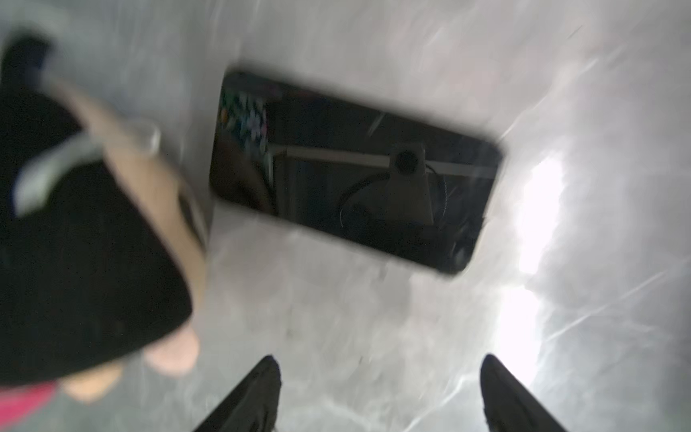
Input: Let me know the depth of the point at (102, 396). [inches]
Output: 8in
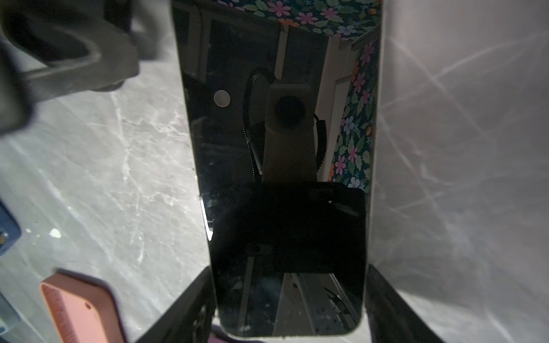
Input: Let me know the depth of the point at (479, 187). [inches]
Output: 3in
